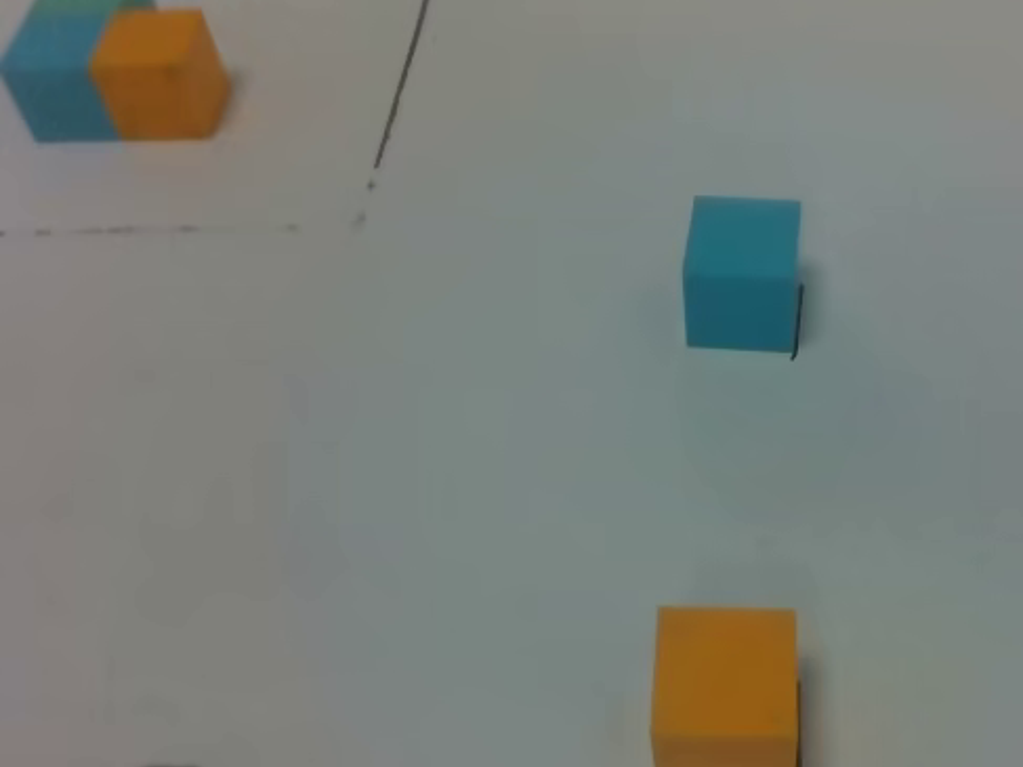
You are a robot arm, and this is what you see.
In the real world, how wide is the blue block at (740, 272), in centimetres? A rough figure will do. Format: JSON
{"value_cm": 4}
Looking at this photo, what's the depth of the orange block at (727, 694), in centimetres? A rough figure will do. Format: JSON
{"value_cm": 36}
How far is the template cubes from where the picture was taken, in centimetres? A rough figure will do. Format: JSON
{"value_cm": 55}
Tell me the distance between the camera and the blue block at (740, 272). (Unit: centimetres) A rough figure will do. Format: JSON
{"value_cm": 46}
